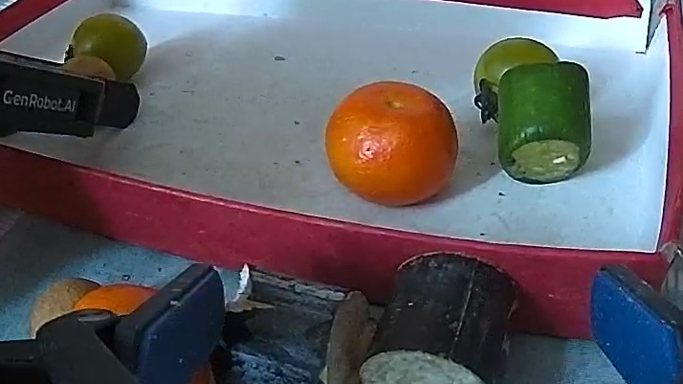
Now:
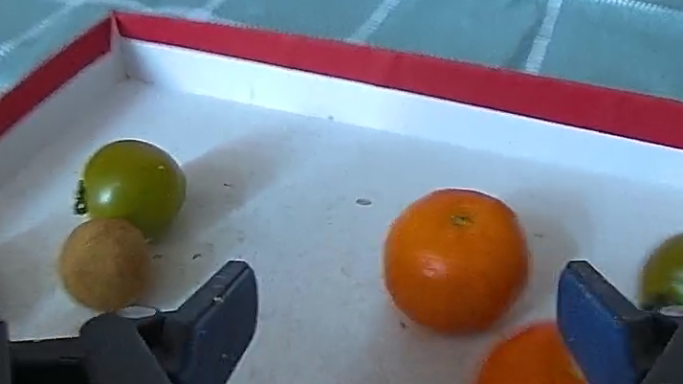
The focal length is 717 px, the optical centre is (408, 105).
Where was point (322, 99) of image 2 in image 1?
[260, 0]
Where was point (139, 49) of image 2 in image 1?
out of view
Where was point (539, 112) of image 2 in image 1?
out of view
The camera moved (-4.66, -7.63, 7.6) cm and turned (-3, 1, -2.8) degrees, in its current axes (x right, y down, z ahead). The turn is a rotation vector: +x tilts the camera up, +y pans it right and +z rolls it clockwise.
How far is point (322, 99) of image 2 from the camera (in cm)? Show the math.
Match in image 1: (260, 0)
Lens distortion: small
Corrected for the turn = (260, 0) rotated by (3, -1, 2.8) degrees = (252, -47)
Shift in y = -47 − 99 = -146 px
Pixels from centre = -47 − 105 = -152 px
Depth = (focal length × move down − pixels from centre × move ahead) ÷ shift = (717 × (-7.63) − (-152) × 7.6) ÷ (-146) = (-5470.71 − (-1155.2)) ÷ (-146) = -4315.51 ÷ (-146) = 29.6 cm
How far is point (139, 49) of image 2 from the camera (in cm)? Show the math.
Match in image 1: out of view, so can't triangulate
Depth by eye ≈ 30.8 cm
